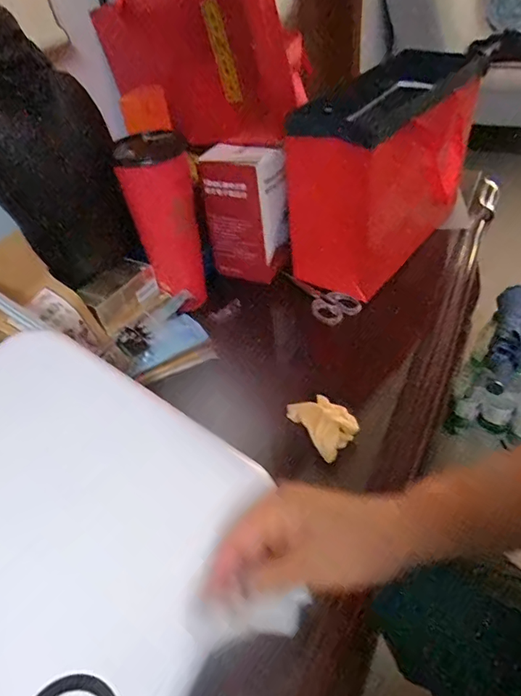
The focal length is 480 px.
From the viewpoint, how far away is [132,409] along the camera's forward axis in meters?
0.387

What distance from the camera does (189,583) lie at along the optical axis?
35.0 cm

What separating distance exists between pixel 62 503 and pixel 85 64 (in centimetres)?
69.6

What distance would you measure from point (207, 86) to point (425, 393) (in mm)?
761

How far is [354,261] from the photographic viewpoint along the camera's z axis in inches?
40.58

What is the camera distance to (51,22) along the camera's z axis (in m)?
0.683

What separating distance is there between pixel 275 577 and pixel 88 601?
0.136 meters

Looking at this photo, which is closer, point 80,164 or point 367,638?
point 367,638

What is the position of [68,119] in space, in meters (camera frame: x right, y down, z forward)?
(-0.224, -0.267, 0.559)

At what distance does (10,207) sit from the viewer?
0.595m

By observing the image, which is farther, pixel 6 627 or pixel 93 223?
pixel 93 223

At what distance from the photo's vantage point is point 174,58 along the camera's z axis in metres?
0.785

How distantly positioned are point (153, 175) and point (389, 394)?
740 millimetres

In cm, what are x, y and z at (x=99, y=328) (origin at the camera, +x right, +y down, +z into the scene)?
(-21.0, -2.6, 62.4)

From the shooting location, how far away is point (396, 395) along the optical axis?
3.643 ft

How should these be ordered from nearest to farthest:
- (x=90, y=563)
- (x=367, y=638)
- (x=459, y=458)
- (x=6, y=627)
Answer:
(x=6, y=627) < (x=90, y=563) < (x=367, y=638) < (x=459, y=458)

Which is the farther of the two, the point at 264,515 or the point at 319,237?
the point at 319,237

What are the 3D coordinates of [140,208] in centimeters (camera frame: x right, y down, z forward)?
(-16.1, -18.6, 64.2)

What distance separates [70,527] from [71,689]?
10.1 centimetres

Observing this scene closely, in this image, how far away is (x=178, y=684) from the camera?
320 mm

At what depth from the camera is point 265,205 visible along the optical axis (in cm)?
67.8

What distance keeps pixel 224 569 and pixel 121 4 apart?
0.832 meters

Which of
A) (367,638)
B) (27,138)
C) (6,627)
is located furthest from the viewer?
(27,138)
